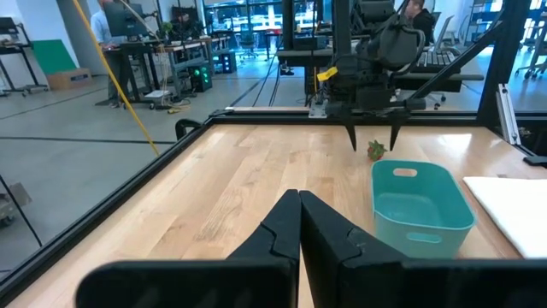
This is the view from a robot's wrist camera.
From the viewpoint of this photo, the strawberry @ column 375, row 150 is 0.556 meters away.
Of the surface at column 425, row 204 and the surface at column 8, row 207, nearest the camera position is the surface at column 425, row 204.
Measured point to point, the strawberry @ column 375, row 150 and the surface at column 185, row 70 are 4.968 meters apart.
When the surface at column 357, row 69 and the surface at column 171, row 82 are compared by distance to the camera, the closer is the surface at column 357, row 69.
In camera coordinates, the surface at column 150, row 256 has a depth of 0.353 meters.
